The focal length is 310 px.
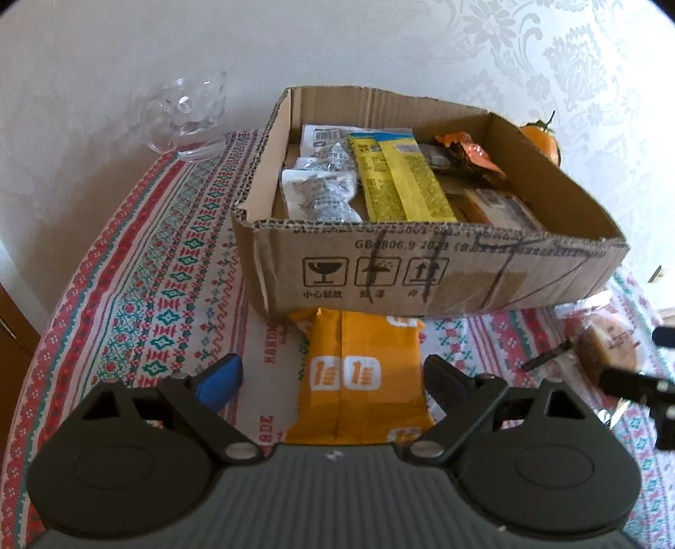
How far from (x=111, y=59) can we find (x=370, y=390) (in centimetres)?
48.6

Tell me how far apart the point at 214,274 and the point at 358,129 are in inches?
8.56

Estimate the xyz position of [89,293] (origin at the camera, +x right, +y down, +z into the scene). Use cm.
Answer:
(-18.2, 0.7, 18.1)

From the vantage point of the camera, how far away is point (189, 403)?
75mm

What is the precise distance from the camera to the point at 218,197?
0.27 meters

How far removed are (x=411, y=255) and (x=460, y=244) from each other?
0.02 metres

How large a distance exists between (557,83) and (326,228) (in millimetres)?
482

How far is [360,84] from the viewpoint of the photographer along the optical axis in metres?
0.34

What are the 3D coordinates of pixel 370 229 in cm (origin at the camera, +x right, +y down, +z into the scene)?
(1.5, -2.2, 12.7)

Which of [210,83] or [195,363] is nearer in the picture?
[195,363]

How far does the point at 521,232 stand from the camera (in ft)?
0.44

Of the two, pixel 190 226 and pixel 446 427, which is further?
pixel 190 226

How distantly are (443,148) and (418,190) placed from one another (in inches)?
4.41

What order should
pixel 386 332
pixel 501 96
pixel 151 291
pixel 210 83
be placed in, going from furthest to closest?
pixel 501 96
pixel 210 83
pixel 151 291
pixel 386 332

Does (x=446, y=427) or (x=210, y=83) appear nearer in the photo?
(x=446, y=427)

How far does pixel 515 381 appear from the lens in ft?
0.51

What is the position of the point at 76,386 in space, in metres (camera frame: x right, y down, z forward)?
(-0.155, 0.062, 0.133)

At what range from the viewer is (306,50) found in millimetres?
302

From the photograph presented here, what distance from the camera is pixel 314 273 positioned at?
0.470ft

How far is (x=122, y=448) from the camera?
0.05m

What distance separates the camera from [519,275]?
0.499 ft

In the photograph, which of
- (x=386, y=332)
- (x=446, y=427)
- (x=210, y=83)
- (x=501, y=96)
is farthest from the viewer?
(x=501, y=96)

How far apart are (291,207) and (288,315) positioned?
0.08 meters
